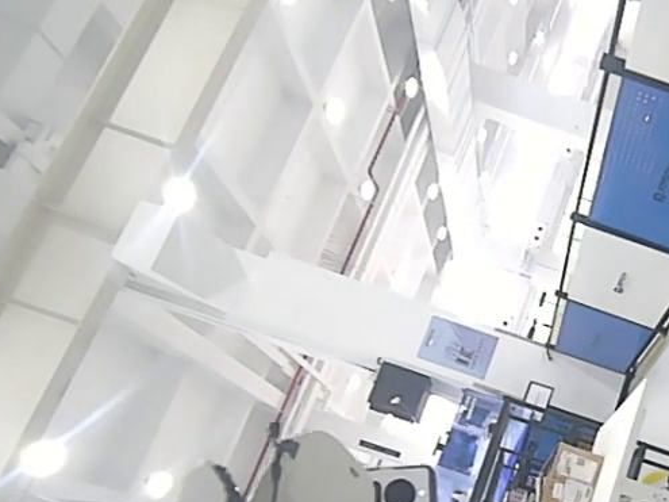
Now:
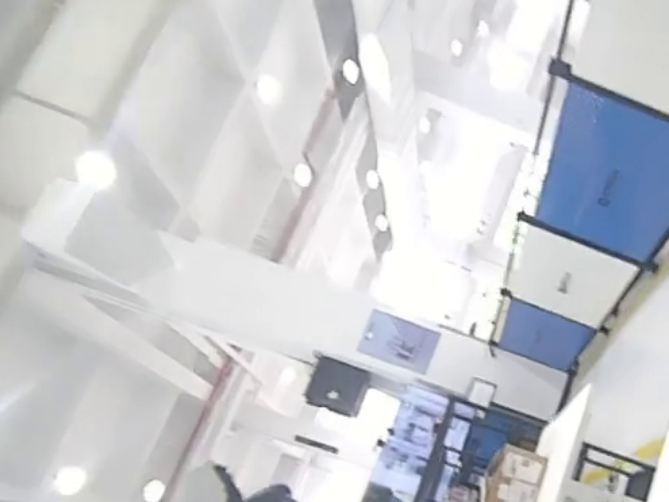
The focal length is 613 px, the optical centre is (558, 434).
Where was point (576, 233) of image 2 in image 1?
[632, 232]
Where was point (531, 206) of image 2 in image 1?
[586, 206]
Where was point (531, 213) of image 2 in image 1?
[586, 213]
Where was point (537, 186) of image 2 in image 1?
[591, 185]
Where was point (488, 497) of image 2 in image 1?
[543, 497]
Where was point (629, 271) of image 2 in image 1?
out of view
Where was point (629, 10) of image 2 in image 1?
out of view
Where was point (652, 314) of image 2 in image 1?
out of view
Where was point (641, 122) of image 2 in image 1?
out of view
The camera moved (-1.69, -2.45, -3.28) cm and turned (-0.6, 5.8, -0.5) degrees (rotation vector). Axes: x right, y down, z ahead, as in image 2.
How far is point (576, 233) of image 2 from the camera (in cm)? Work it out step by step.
In image 1: (632, 232)
Lens distortion: small
With the camera's turn undone = (632, 232) rotated by (0.6, -5.8, 0.5) degrees = (572, 227)
Disparity in y = 227 - 233 = -6 px, too small to triangulate
Estimated depth ≈ 414.0 cm
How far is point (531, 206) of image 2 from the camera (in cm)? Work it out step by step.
In image 1: (586, 206)
Lens distortion: small
With the camera's turn undone = (586, 206) rotated by (0.6, -5.8, 0.5) degrees = (526, 199)
Disparity in y = 199 - 206 = -7 px, too small to triangulate
Estimated depth ≈ 400.8 cm
